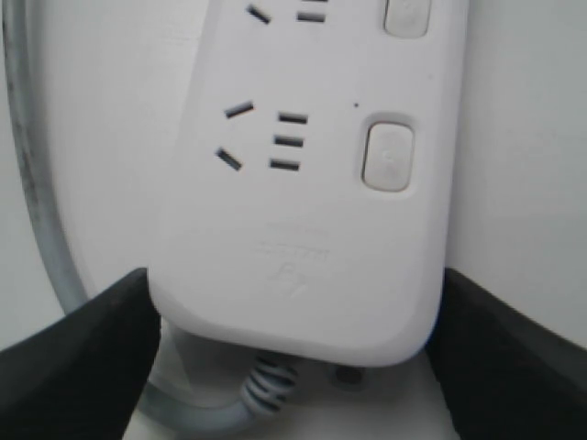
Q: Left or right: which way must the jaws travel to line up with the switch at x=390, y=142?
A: right
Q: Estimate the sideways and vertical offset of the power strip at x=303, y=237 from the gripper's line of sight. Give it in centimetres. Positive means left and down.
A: (-0.1, -3.0)
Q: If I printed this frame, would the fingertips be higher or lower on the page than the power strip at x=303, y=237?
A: lower
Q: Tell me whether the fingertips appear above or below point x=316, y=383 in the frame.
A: above
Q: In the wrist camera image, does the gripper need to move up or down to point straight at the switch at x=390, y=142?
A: up
